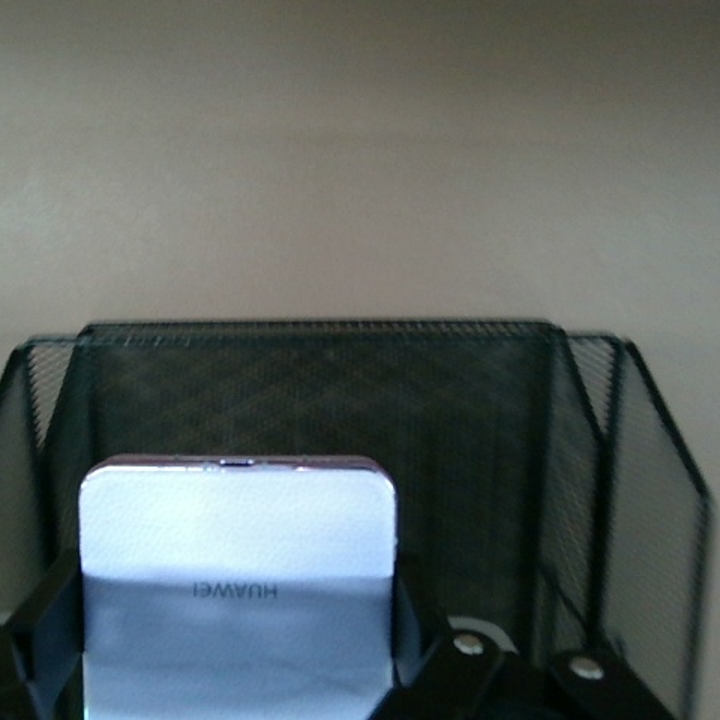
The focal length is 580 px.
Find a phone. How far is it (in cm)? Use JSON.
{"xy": [239, 573], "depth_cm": 14.3}
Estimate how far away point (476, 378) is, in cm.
30.0
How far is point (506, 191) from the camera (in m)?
0.291
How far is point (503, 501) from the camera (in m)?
0.310
